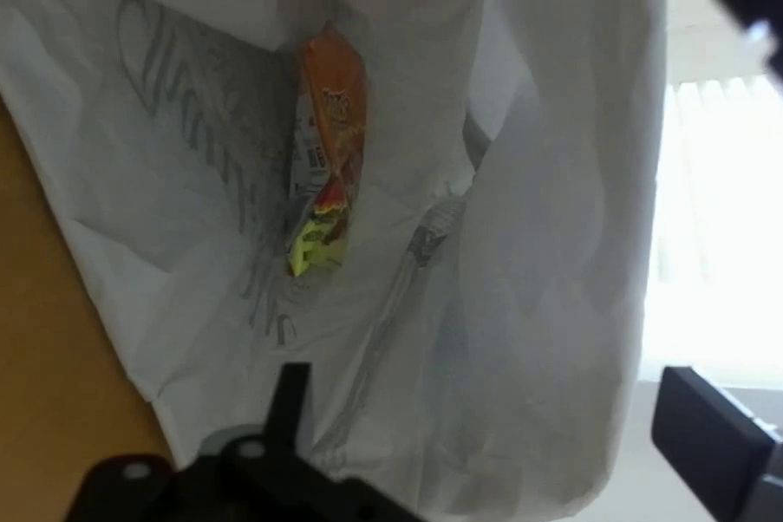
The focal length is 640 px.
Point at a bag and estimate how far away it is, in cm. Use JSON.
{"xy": [465, 335], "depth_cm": 34.7}
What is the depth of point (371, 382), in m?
0.343
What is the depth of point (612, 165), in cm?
27.3
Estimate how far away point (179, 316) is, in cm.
29.0
